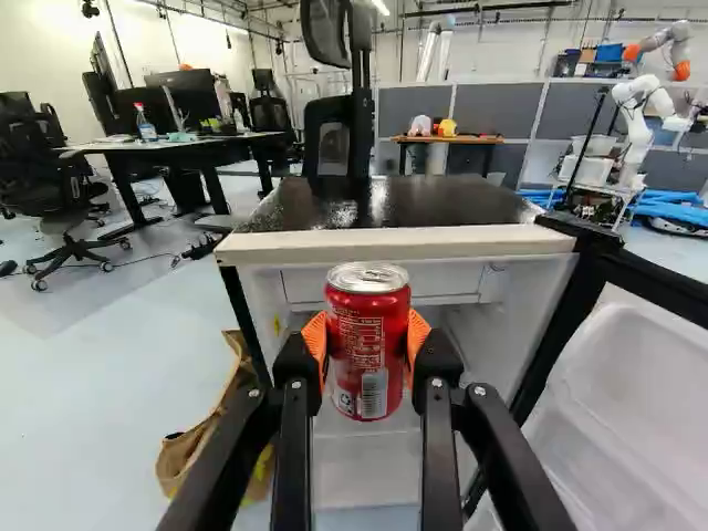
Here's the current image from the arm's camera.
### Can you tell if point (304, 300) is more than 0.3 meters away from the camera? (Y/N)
Y

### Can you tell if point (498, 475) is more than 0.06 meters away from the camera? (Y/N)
Y

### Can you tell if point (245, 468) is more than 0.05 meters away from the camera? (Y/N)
Y

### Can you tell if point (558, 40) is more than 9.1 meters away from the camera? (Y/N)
N

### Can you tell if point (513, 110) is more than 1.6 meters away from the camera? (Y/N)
Y

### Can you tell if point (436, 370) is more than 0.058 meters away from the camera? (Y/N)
Y

